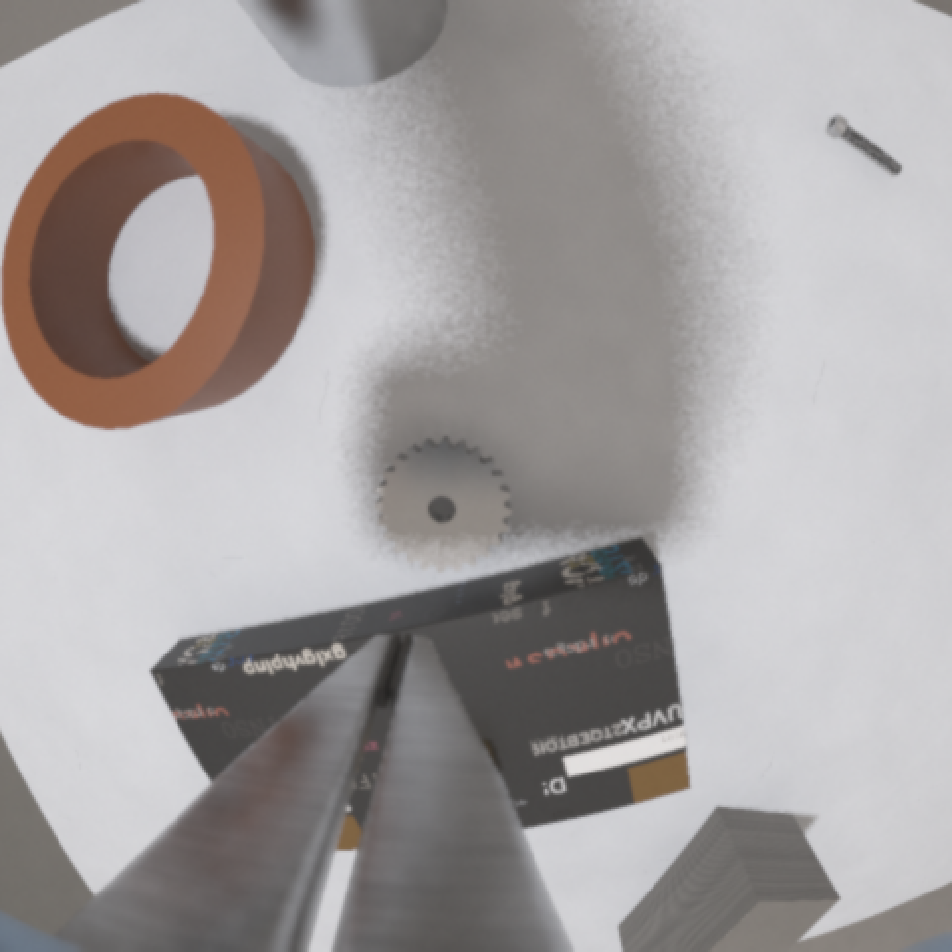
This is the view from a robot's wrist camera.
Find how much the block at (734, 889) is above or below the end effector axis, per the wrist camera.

Down by 17.2cm.

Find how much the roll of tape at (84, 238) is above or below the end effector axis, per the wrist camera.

Up by 10.2cm.

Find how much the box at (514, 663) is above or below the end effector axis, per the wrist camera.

Down by 5.1cm.

